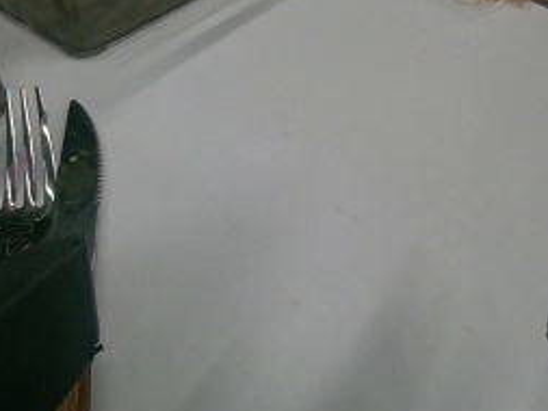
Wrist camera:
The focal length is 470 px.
<question>What is the depth value of point 286,284? Answer in cm.</question>
<answer>15.5 centimetres</answer>
<question>how far away is point 85,150 from the camera in this shot
Answer in cm.</question>
<answer>17.5 centimetres</answer>
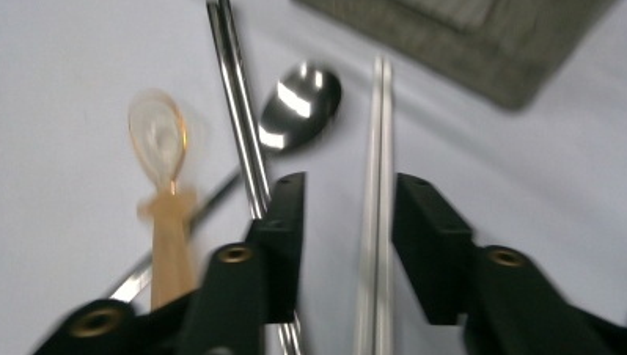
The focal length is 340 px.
<question>What is the depth value of point 377,252? Answer in cm.</question>
<answer>14.1 centimetres</answer>
<question>how far away is point 95,65 from the camera in this shot
Answer in cm.</question>
<answer>19.7 centimetres</answer>
